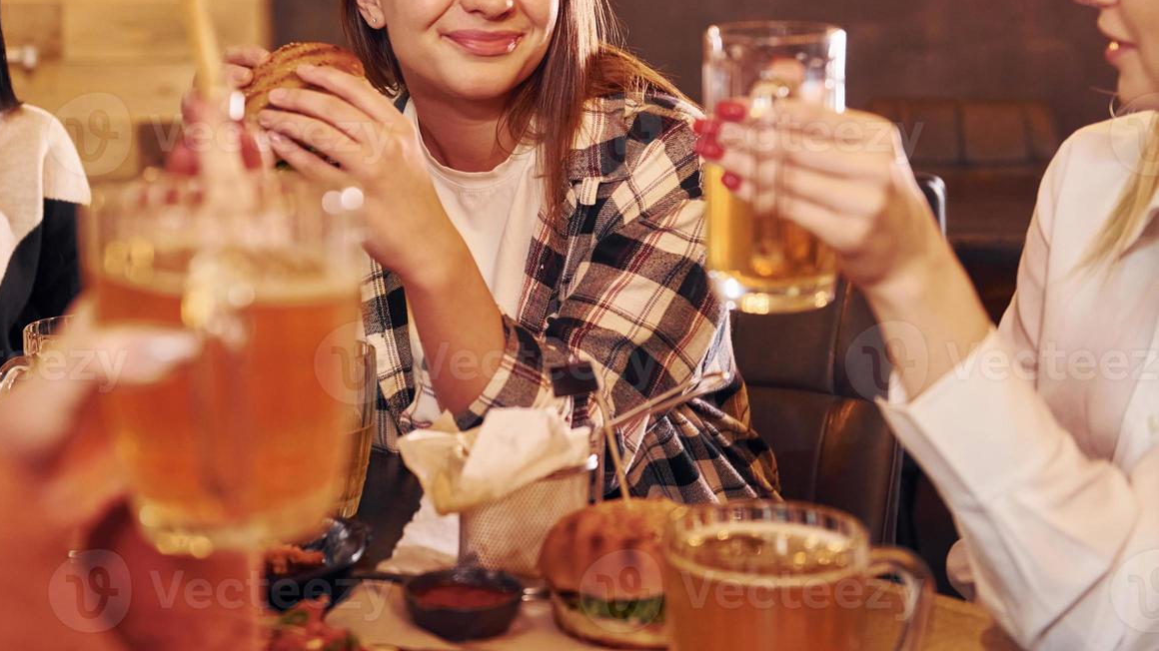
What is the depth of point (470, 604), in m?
0.92
